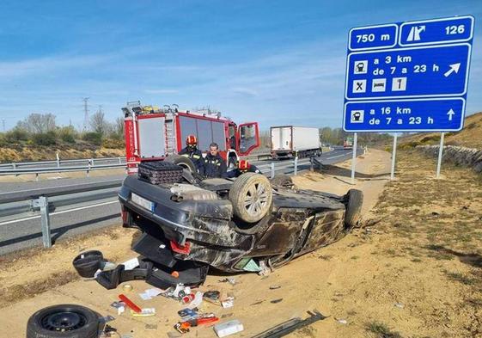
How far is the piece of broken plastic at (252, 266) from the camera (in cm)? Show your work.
Edge pixels: (242, 268), (261, 268)
True size ≈ 24.7 cm
Apparent size = 261 - 242 = 19 px
Focal length ≈ 360 px
Depth = focal length * true size / apparent size = 360 * 24.7 / 19 = 468.0 cm
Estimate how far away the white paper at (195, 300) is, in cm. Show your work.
Edge pixels: (201, 291), (191, 307)
True size ≈ 21.4 cm
Apparent size = sqrt((201 - 191)^2 + (307 - 291)^2) = 19 px
Depth = focal length * true size / apparent size = 360 * 21.4 / 19 = 405.5 cm
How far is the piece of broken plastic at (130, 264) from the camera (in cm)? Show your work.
Edge pixels: (124, 267), (138, 261)
True size ≈ 21.1 cm
Apparent size = sqrt((138 - 124)^2 + (267 - 261)^2) = 15 px
Depth = focal length * true size / apparent size = 360 * 21.1 / 15 = 506.4 cm
